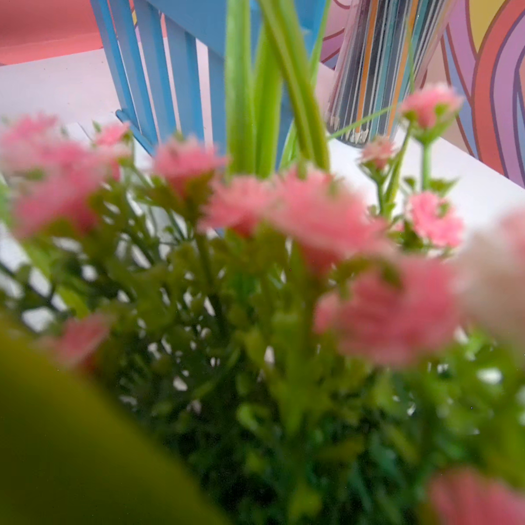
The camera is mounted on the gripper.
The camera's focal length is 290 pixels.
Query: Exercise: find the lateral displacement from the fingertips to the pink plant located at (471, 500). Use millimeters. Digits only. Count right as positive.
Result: 31
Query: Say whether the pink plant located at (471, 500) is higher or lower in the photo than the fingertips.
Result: lower
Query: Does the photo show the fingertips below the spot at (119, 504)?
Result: no
